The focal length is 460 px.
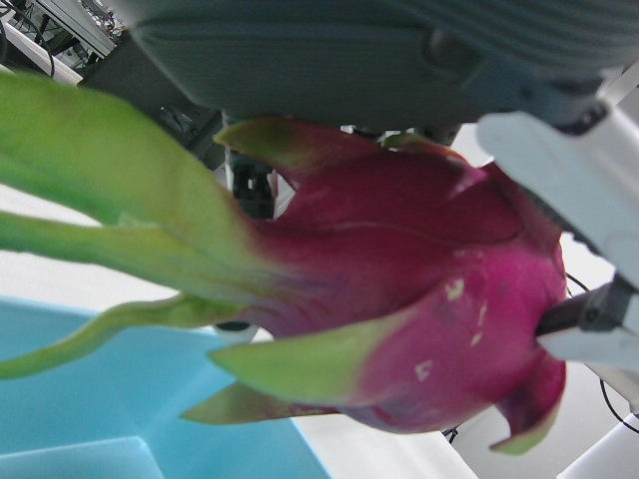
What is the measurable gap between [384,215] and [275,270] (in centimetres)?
3.3

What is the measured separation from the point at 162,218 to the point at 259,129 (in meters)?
0.033

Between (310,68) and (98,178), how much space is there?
54 mm

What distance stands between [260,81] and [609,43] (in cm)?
6.5

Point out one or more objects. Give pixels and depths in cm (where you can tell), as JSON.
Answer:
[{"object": "bin", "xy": [101, 399]}, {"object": "fruit", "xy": [419, 299], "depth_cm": 12.1}]

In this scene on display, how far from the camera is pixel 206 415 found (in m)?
0.174

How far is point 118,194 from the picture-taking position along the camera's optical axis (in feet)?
0.351

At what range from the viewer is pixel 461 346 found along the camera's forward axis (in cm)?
13.0

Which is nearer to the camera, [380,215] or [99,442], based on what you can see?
[380,215]

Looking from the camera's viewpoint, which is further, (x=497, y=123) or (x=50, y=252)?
(x=50, y=252)

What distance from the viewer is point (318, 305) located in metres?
0.125

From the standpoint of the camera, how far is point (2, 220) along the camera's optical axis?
0.414 ft

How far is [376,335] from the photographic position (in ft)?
0.400

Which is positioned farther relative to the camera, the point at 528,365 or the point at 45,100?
the point at 528,365

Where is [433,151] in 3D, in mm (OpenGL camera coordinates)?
(33, 25, -135)

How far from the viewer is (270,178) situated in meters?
0.152

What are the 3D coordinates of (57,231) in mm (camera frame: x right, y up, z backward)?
(-70, 2, -122)

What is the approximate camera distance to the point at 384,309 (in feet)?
0.405
